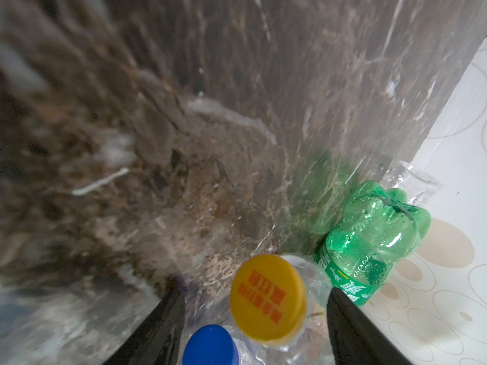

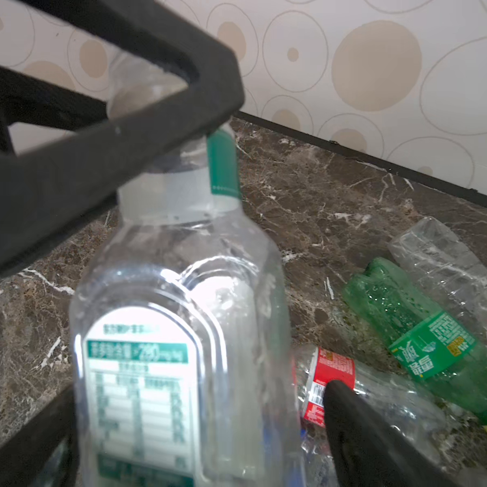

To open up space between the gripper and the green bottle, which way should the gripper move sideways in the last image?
left
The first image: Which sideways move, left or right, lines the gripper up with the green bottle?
right
